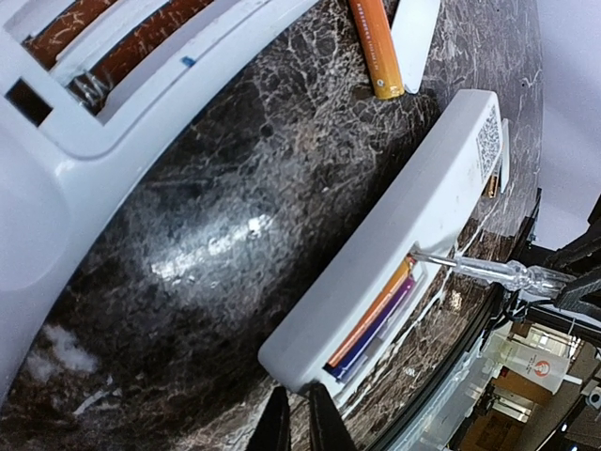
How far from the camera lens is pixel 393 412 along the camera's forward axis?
0.675ft

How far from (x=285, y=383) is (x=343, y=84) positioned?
90mm

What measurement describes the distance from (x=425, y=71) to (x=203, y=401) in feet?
0.499

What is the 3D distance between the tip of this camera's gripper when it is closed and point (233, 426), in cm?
2.8

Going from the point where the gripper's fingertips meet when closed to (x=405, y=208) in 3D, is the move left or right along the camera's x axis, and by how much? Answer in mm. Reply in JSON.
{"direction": "right", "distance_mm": 34}

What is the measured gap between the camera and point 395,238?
96 millimetres

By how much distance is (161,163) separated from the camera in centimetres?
6.3

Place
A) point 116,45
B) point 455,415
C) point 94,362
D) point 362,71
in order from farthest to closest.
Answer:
point 455,415, point 362,71, point 94,362, point 116,45

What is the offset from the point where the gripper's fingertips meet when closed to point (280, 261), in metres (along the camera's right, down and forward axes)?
(-0.006, -0.044, 0.000)

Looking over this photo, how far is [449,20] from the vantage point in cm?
12.9

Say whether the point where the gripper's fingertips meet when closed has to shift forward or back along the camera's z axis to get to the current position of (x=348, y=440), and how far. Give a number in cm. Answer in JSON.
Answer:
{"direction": "back", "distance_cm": 3.0}

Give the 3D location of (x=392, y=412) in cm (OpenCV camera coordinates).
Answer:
(7.3, 13.7, 20.2)

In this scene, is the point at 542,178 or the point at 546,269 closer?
the point at 546,269

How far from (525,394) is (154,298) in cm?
571.2

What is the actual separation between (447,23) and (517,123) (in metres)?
0.201

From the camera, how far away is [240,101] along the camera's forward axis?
72mm

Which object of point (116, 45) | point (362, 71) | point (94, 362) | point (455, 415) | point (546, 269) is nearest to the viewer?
point (116, 45)

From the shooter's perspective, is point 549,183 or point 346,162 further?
point 549,183

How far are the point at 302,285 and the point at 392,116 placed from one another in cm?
7.0

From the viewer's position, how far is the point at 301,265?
0.099 metres

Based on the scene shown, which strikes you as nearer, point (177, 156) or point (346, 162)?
point (177, 156)

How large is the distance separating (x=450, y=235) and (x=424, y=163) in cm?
3.1

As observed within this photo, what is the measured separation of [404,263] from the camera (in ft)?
0.325

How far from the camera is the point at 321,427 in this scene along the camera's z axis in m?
0.066

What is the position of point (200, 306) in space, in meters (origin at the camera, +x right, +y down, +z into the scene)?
(-0.023, 0.020, 0.078)

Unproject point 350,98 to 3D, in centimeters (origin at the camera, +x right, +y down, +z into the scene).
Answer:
(1.8, -4.0, 9.5)

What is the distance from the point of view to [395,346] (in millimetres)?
165
